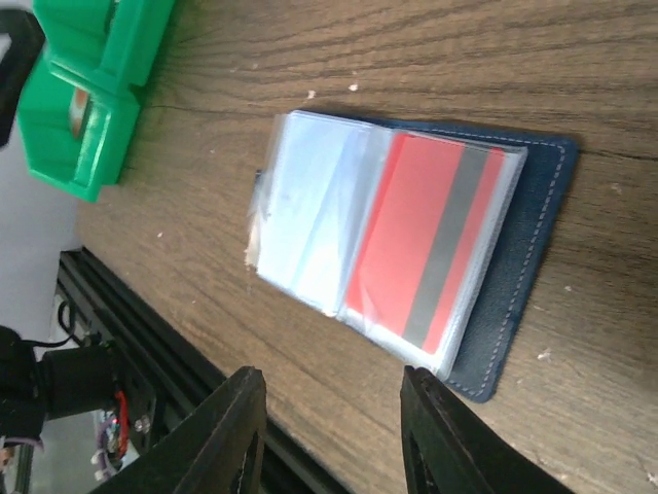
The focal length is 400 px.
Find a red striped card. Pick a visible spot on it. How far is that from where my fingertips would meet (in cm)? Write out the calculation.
Where the fingertips would meet: pixel (333, 391), depth: about 9.5 cm
Red striped card: pixel (435, 195), depth: about 16.6 cm
Forward = object depth - fingertip depth = 16.6 - 9.5 = 7.1 cm
Right of the fingertips: about 4.3 cm
Down from the fingertips: about -5.6 cm
Straight-line distance = sqrt(forward^2 + right^2 + down^2) = sqrt(7.1^2 + 4.3^2 + (-5.6)^2) = 10.0 cm
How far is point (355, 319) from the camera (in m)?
0.193
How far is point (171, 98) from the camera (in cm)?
37.0
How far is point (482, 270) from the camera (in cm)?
15.0
